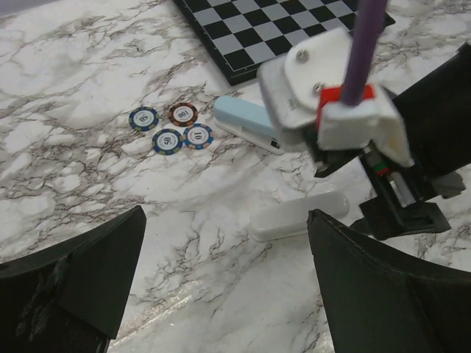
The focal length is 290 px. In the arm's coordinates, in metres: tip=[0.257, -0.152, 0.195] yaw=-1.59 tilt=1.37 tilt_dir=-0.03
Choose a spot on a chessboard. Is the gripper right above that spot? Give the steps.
Chessboard: at (244, 33)
Going straight down, the gripper lands at: (224, 277)
Gap right in the image ≈ 0.024 m
Gap up in the image ≈ 0.358 m
Image right, in the arm's axes = (cos(yaw), sin(yaw)) = (cos(-1.59), sin(-1.59)) = (-0.019, -1.000)
Image up, in the arm's axes = (-sin(yaw), cos(yaw)) = (1.000, -0.019)
Move = gap right · image right + gap up · image up = 0.024 · (-0.019, -1.000) + 0.358 · (1.000, -0.019) = (0.358, -0.031) m
Target = tip + move = (0.257, -0.152) + (0.358, -0.031) = (0.615, -0.183) m
Distance to move = √(0.358² + (-0.031)²) = 0.359 m
Lined up (within 0.02 m)? 0.359 ≥ 0.02, so no
